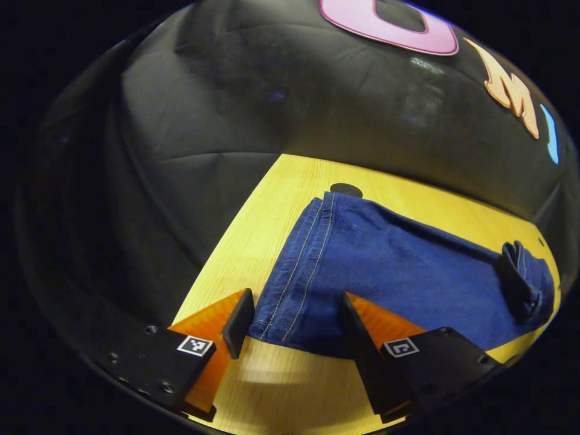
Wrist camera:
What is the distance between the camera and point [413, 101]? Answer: about 19.3 cm
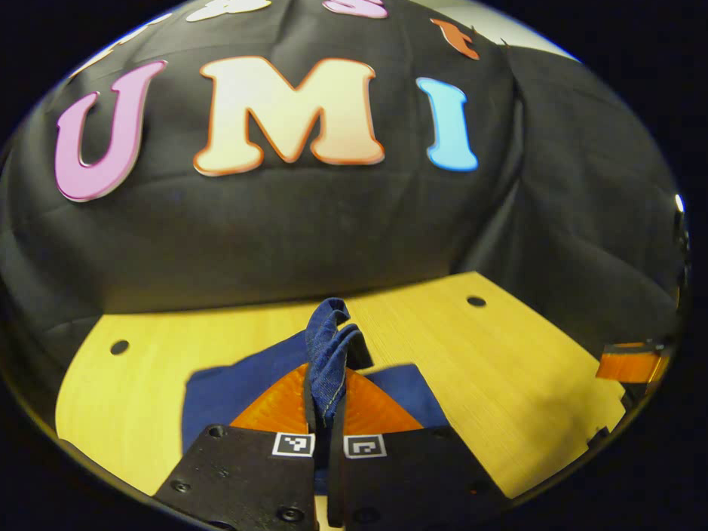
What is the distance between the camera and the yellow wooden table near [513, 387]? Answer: about 28.5 cm
